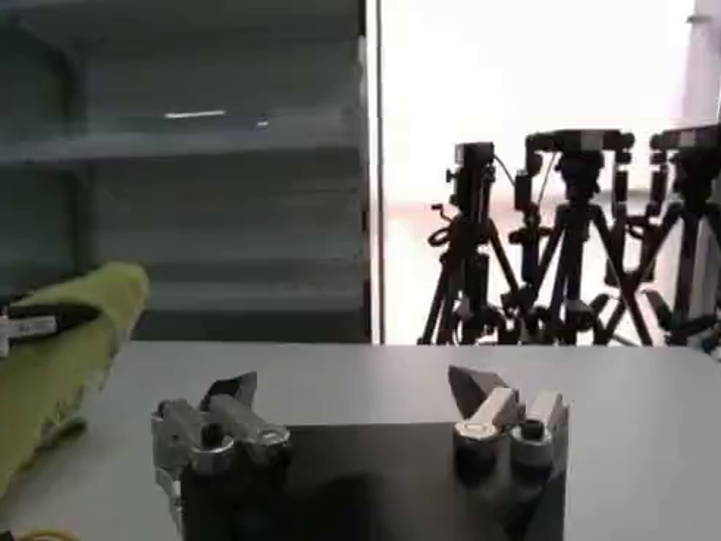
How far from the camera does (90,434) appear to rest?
420 millimetres

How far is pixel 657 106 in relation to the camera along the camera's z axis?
1.52 meters

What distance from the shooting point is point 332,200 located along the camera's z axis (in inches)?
55.83

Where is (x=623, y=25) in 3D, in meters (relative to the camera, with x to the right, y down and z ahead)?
(0.781, -0.726, 1.473)

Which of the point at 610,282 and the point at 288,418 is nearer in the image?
the point at 288,418

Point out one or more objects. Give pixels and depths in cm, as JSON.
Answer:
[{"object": "shirt", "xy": [11, 382], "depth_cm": 30.2}]

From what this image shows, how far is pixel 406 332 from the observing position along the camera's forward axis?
5.236 ft

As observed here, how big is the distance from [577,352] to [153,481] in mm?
480

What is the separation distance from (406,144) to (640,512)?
4.382ft

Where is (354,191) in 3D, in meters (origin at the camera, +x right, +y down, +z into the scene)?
(-0.018, -0.225, 1.409)

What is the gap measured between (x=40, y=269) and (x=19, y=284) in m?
0.08

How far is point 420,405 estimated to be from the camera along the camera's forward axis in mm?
467

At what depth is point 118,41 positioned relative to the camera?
1418 millimetres

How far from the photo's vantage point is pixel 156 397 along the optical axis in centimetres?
48.8

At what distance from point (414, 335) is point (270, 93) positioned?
33.99 inches

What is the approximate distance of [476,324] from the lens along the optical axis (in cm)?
109.7

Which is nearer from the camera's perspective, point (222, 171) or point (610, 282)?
point (610, 282)

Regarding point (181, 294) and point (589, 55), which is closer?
point (181, 294)
